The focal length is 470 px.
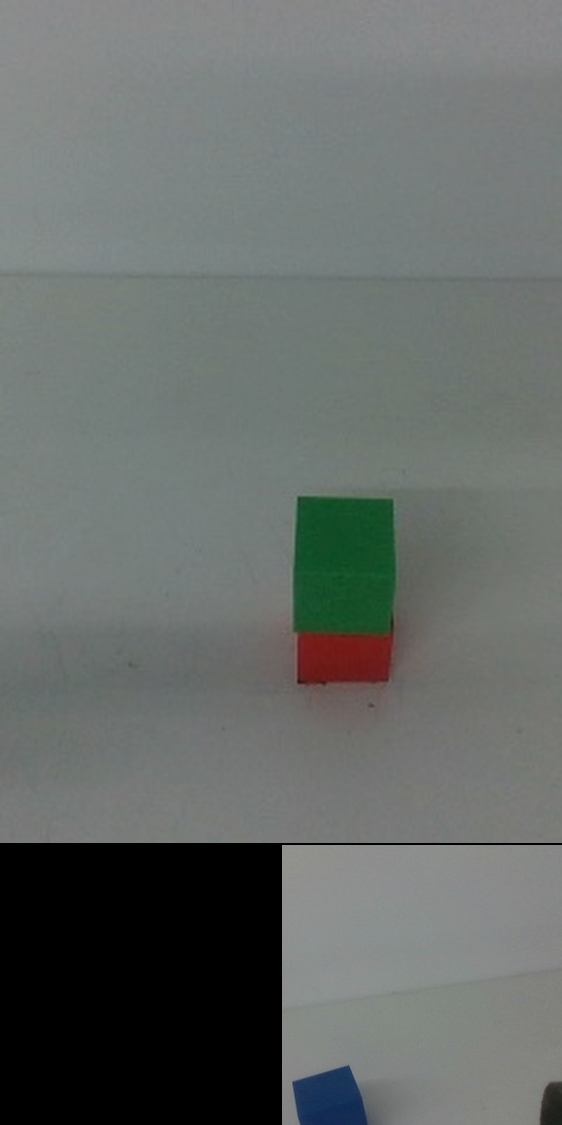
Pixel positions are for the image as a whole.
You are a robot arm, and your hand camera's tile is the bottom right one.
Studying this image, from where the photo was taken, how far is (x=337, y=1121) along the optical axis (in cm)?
35.6

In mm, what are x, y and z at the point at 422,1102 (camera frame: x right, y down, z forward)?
(0, 106, 425)

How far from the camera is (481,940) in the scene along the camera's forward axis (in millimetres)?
625

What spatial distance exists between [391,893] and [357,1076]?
0.238 meters

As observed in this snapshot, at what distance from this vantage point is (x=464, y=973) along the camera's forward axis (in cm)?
64.2

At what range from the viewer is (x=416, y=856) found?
1.886 feet

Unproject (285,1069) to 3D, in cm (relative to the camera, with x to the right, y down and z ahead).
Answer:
(-14.9, 9.2, 50.9)

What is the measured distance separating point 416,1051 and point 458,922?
193 millimetres

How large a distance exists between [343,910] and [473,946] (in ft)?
0.571

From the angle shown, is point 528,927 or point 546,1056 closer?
point 546,1056

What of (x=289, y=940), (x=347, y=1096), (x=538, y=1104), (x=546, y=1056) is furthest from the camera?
(x=289, y=940)

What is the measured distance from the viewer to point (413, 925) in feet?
2.002

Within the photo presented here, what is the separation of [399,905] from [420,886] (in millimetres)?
36

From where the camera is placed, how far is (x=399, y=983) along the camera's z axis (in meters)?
0.645

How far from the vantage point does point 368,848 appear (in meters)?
0.568

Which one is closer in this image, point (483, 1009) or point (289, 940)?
point (483, 1009)

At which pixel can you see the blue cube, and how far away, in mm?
[330, 1113], 352 mm

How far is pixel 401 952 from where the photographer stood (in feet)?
2.052
